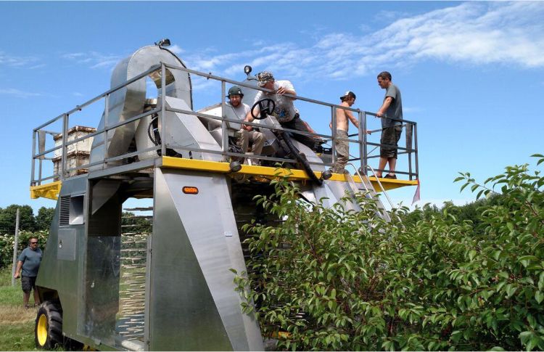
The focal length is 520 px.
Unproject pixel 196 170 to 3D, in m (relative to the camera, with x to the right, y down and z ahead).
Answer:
(-0.87, -0.07, 6.04)

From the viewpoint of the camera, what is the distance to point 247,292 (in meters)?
5.77

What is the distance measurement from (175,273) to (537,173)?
3660 mm

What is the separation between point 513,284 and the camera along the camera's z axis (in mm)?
3836

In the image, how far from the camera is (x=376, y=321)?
4.78 metres

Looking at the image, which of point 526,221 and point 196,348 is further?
point 196,348

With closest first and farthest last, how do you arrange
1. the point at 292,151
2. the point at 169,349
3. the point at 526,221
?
the point at 526,221 < the point at 169,349 < the point at 292,151

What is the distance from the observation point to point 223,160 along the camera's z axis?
6.35m

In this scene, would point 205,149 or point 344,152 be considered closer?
point 205,149

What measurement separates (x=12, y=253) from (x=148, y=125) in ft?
69.4

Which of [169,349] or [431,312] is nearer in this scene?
[431,312]

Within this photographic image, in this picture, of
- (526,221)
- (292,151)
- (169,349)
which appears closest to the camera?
(526,221)

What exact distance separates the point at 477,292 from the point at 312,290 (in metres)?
1.63

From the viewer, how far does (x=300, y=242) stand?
220 inches

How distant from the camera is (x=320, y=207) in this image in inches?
226

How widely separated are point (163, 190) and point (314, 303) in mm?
2043

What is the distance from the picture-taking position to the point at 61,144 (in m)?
8.83

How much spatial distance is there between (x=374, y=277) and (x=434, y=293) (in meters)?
0.88

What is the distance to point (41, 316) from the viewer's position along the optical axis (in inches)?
326

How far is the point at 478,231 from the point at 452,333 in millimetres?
1284

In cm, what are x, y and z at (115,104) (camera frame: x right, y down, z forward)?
(-225, -103, 748)

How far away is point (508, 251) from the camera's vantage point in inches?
158

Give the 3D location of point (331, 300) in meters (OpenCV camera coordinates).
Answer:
(0.58, 1.22, 5.12)
